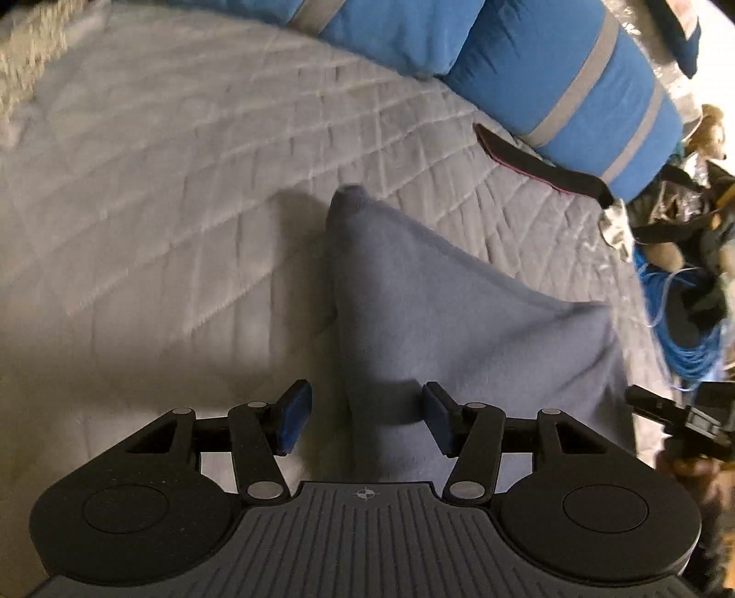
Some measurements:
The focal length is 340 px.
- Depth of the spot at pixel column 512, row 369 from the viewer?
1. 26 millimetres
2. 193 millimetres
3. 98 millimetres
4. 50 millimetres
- 2.
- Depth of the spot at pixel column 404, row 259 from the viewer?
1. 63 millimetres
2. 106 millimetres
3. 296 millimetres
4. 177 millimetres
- 4.
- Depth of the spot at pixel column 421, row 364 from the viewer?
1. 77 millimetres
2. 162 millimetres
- 2.
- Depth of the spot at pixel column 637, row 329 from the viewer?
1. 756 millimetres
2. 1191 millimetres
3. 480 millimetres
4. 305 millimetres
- 3.
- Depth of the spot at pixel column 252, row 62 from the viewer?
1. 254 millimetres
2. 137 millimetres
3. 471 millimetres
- 1.
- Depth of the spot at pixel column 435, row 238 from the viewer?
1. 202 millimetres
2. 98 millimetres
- 1.
